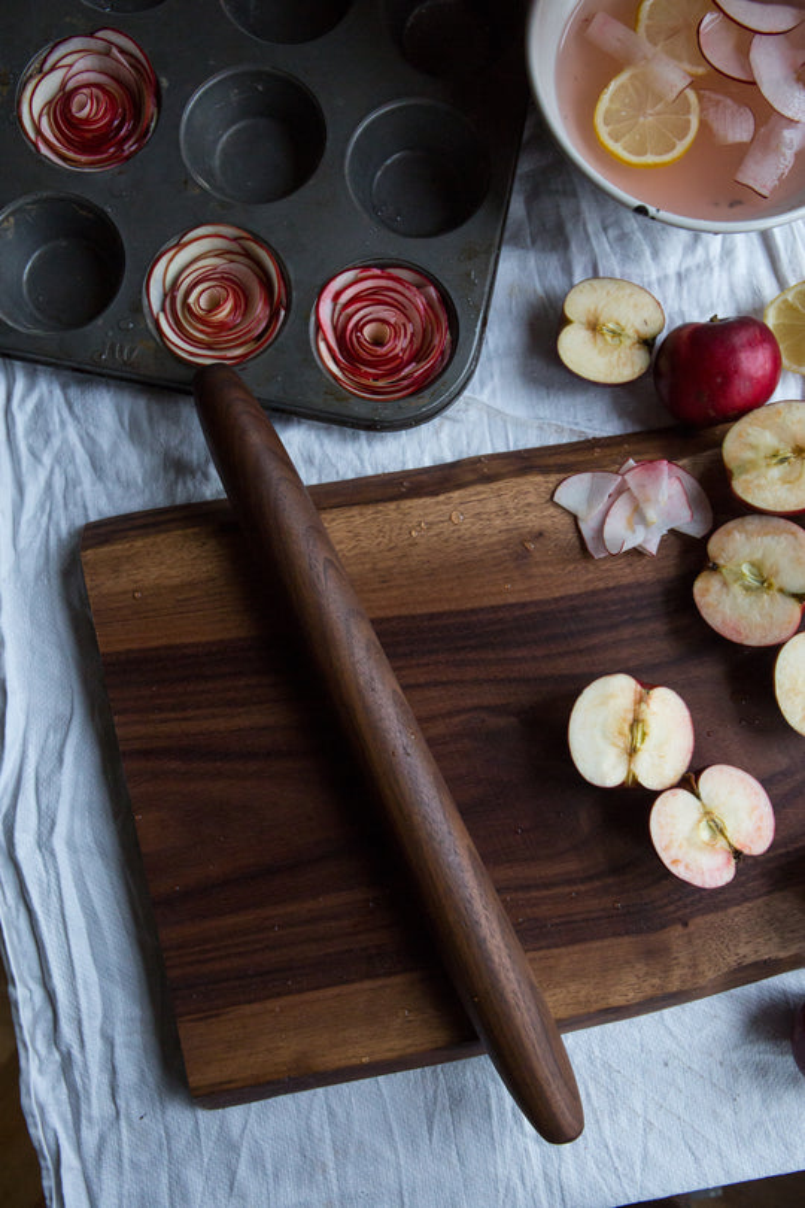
the empty muffin cup at (252, 134) grasp width: 7.1 cm
the wooden rolling pin len: 37.6 cm
width across the apple half with seeds at (711, 825): 5.7 cm
